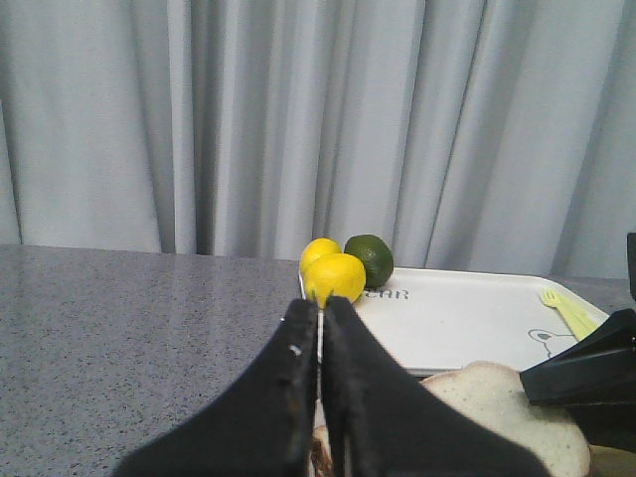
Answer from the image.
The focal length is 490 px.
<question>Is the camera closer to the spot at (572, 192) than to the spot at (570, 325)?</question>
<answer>No</answer>
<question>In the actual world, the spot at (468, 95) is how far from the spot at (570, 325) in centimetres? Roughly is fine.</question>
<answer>35 centimetres</answer>
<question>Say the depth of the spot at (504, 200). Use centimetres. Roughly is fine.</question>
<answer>80 centimetres</answer>
